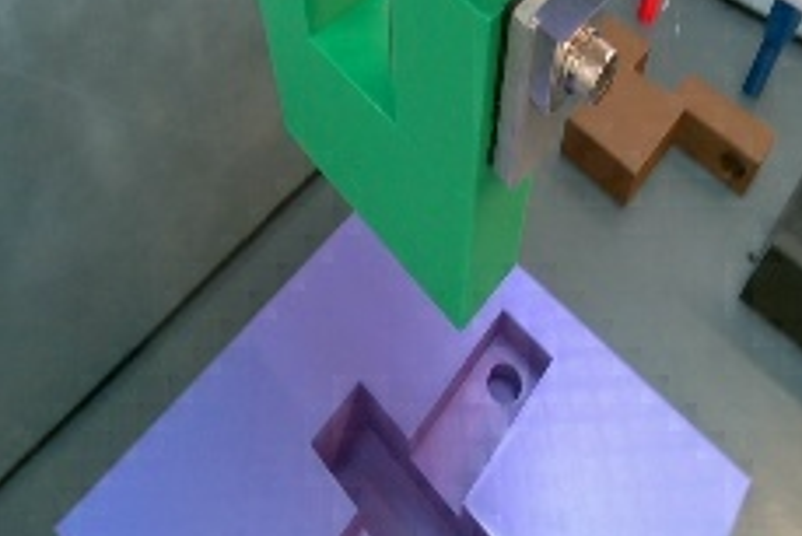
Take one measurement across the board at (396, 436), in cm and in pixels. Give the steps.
Real span ~ 27.3 cm
Edge pixels: (145, 436), (702, 436)
Span in pixels = 702 - 145 = 557 px
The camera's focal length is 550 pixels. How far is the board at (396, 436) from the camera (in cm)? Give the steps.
Depth = focal length * real span / span in pixels = 550 * 27.3 / 557 = 27.0 cm
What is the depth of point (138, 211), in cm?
34.1
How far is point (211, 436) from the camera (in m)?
0.267
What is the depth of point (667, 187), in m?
0.414
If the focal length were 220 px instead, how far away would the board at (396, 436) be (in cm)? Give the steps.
Depth = focal length * real span / span in pixels = 220 * 27.3 / 557 = 10.8 cm
